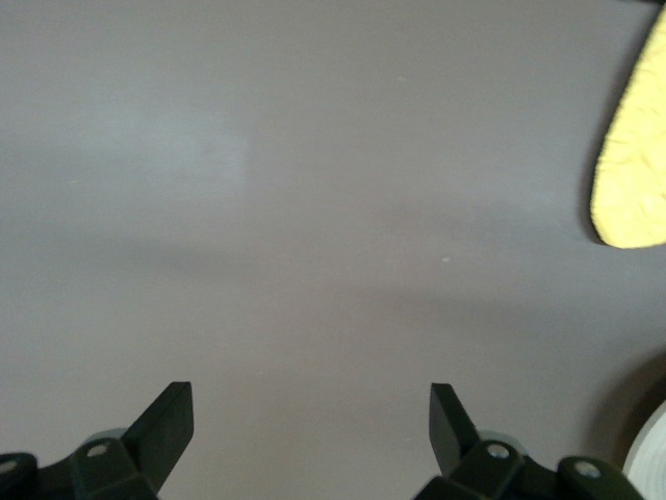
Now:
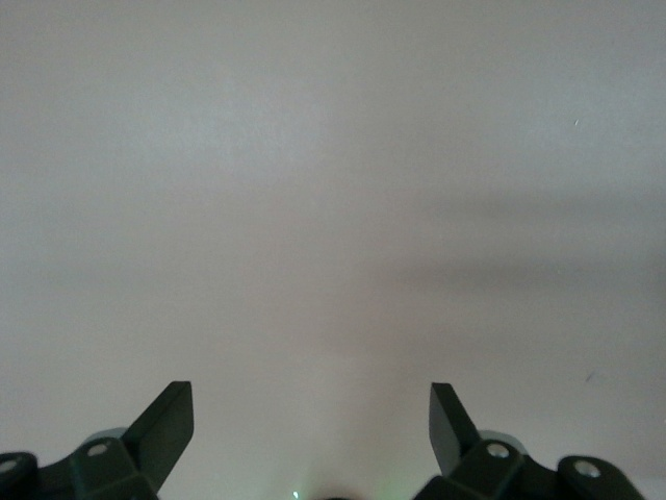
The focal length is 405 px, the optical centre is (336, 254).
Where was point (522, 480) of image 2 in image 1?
on the gripper
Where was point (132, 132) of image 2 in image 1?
out of view
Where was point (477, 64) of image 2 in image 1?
[324, 163]
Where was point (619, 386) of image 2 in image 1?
out of view
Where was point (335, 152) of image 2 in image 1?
[127, 246]
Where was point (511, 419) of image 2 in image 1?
out of view
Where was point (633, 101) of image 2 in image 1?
[516, 244]
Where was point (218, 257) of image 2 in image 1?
out of view
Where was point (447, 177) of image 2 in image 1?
[274, 302]
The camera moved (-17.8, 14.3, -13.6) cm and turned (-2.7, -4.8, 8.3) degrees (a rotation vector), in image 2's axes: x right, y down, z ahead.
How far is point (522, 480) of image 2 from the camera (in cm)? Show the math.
Match in image 1: it moves with the camera, so can't triangulate
Depth by eye ≈ 9.8 cm
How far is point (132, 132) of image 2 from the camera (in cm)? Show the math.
Match in image 1: out of view, so can't triangulate
Depth by eye ≈ 58.0 cm
